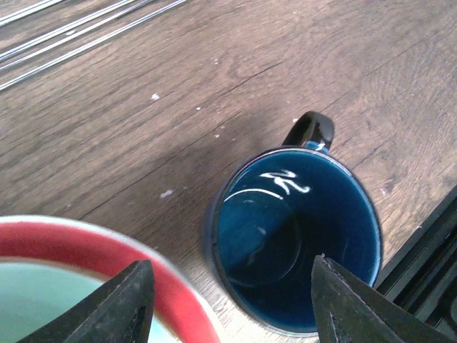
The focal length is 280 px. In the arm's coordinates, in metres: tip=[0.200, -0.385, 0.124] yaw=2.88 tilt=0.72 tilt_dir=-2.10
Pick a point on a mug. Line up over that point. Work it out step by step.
Mug: pixel (300, 236)
Where the gripper would land: (219, 270)
Error right in the image ≈ 0.073 m
Error up in the image ≈ 0.016 m
Image right, in the arm's axes = (cos(yaw), sin(yaw)) = (cos(2.88), sin(2.88)) = (-0.966, 0.259)
Image up, in the arm's axes = (-sin(yaw), cos(yaw)) = (-0.259, -0.966)
Move = error right · image right + error up · image up = 0.073 · (-0.966, 0.259) + 0.016 · (-0.259, -0.966) = (-0.075, 0.003) m
New position = tip + move = (0.200, -0.385) + (-0.075, 0.003) = (0.125, -0.382) m
Distance to move = √((-0.075)² + 0.003²) = 0.075 m
Lined up before moving (within 0.02 m)? 0.075 ≥ 0.02, so no
